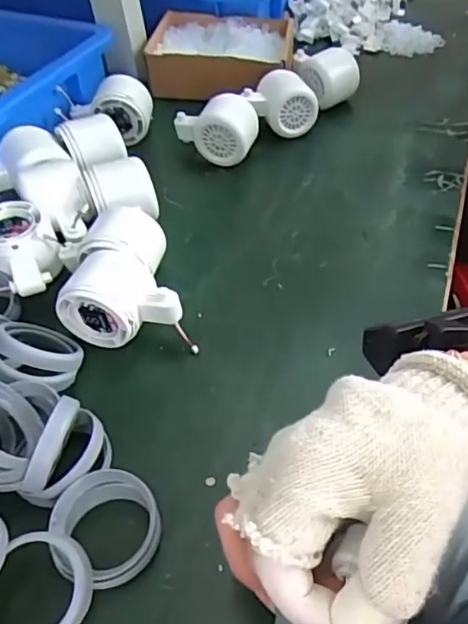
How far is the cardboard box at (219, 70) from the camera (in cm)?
68.5
